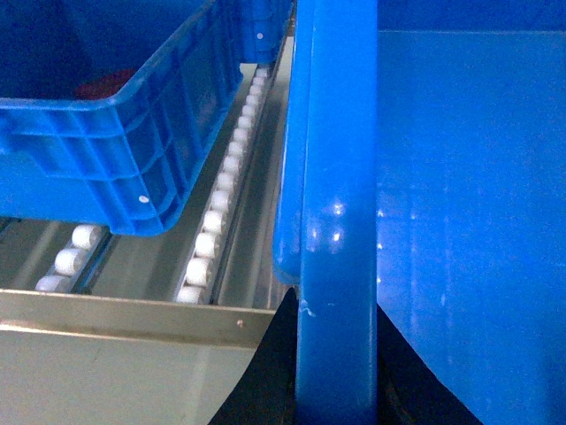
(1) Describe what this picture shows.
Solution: A close-up view of blue bins on a metal rack with rows of small rollers, with a dark gripper tip at the bottom edge.
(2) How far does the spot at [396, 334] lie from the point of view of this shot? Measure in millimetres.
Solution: 80
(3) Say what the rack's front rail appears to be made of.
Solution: Metal
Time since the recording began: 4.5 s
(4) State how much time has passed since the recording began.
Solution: 4.5 seconds
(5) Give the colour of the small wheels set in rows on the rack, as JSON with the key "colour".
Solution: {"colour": "white"}
